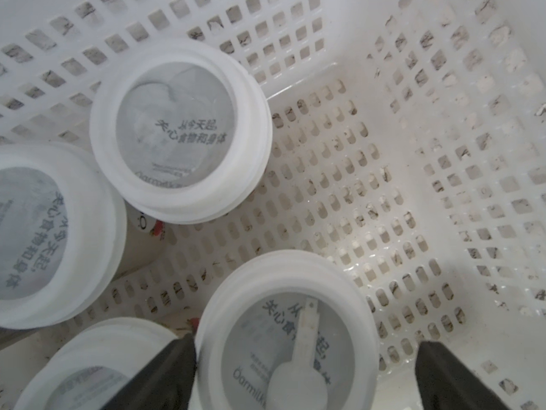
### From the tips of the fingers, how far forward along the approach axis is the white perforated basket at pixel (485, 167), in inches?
Approx. 2 inches

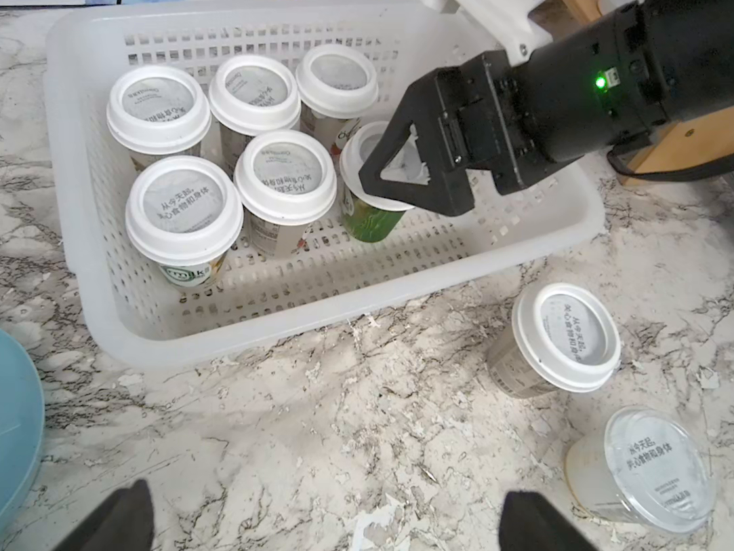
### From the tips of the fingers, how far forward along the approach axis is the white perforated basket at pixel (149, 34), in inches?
Approx. 12 inches

